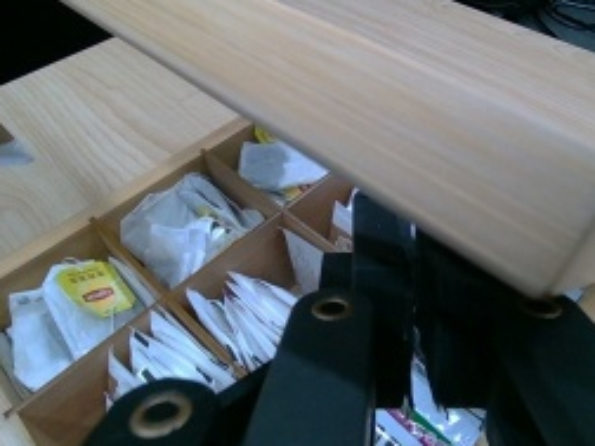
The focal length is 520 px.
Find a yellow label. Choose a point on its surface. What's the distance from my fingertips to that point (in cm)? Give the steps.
Where the fingertips would meet: pixel (403, 216), depth: about 11.2 cm
Yellow label: pixel (90, 281), depth: about 24.8 cm
Ahead = object depth - fingertip depth = 24.8 - 11.2 = 13.6 cm
Right of the fingertips: about -14.1 cm
Down from the fingertips: about 4.0 cm
Distance = sqrt(ahead^2 + right^2 + down^2) = sqrt(13.6^2 + (-14.1)^2 + 4.0^2) = 20.0 cm
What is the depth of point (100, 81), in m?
0.481
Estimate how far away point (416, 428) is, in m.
0.185
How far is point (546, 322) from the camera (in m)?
0.069
